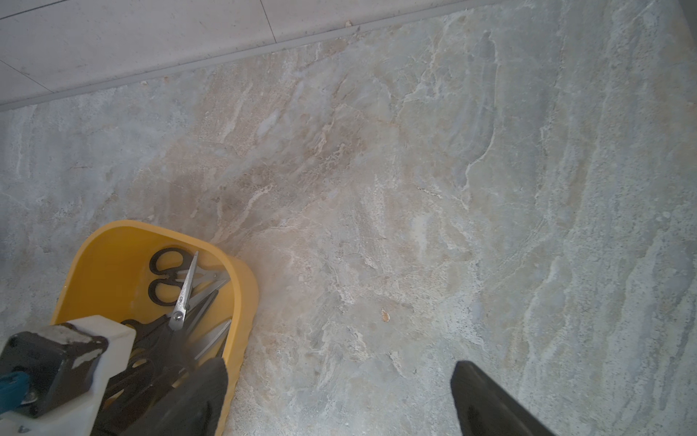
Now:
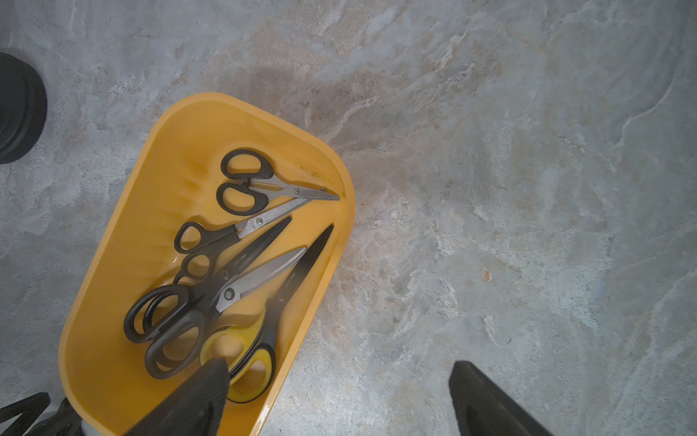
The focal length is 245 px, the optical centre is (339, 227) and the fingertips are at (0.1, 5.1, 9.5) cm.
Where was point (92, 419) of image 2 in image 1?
out of view
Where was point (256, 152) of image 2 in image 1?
[179, 248]
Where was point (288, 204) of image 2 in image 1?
[210, 288]
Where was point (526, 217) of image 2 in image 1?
[407, 260]
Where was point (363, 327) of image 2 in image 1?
[290, 386]
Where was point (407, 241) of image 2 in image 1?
[316, 299]
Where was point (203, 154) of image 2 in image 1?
[130, 261]
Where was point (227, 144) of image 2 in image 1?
[152, 247]
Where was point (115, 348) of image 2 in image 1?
out of view
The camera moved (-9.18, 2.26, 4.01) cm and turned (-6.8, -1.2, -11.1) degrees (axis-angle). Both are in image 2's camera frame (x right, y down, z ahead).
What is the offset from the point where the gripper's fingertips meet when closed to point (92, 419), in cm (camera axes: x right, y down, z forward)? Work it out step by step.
Match in image 1: out of view, so can't triangulate
Depth: about 17.6 cm
Right of the camera: about -17.9 cm
Down from the camera: about 12.8 cm
Offset = (right, down, depth) - fingertips = (-17.9, 12.8, 17.6) - (0.1, 5.1, 9.5) = (-18.0, 7.7, 8.1) cm
Is that point where the fingertips would close? no
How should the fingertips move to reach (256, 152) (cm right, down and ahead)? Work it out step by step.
Match in image 1: (179, 248)
Lens distortion: small
With the camera's turn undone = (179, 248) rotated by (6.8, 1.2, 11.1) degrees = (187, 189)
Disparity in x = 187 - 256 = -69 px
Pixels from centre = 187 - 339 = -152 px
Depth = (focal length * move right - pixels from centre * move ahead) / disparity = (245 * (-9.18) - (-152) * 4.01) / (-69) = (-2249.1 - (-609.52)) / (-69) = -1639.58 / (-69) = 23.8 cm
Right of the camera: about -8.0 cm
Down from the camera: about -6.8 cm
Offset = (right, down, depth) - fingertips = (-8.0, -6.8, 23.8) - (0.1, 5.1, 9.5) = (-8.1, -11.9, 14.3) cm
Is that point where the fingertips would close? no
